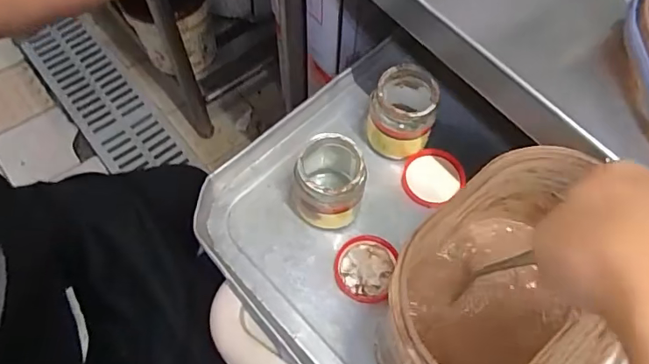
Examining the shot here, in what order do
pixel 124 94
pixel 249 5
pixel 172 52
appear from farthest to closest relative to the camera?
pixel 124 94
pixel 249 5
pixel 172 52

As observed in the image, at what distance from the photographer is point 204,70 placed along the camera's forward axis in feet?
3.953

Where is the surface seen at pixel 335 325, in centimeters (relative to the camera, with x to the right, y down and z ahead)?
(1.1, 13.4, 45.8)

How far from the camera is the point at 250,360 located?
458 mm

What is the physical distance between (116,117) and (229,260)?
0.976 meters

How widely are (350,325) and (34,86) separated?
1270mm

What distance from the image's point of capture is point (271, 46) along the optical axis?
128.3 centimetres

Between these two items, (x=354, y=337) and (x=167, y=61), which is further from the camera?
(x=167, y=61)

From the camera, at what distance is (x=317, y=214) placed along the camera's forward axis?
1.519 ft

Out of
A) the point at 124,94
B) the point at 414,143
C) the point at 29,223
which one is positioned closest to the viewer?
the point at 414,143

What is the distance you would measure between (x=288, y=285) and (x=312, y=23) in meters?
0.567

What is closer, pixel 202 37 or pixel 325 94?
pixel 325 94

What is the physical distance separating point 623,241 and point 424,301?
0.695 feet

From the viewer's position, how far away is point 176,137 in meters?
1.296

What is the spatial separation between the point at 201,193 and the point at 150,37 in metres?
0.725

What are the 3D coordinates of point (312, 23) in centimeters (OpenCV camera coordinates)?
(-2.2, -28.8, 88.9)

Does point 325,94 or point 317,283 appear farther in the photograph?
point 325,94

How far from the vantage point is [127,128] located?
1.299 metres

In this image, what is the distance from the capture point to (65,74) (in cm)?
137.3

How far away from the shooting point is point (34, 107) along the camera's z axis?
1326 mm

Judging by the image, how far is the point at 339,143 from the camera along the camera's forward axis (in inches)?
17.94

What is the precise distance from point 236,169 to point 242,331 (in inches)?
6.48

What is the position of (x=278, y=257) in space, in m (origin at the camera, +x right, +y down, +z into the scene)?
(-0.046, 0.075, 0.489)
